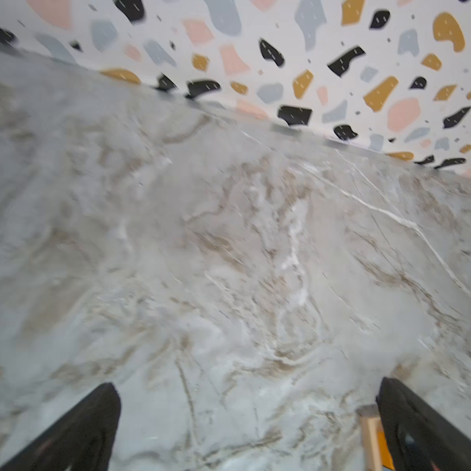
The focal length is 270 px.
Q: From the tips of the fingers, how far is it to the tower seen at 369,432?
A: Looks like 10.4 in.
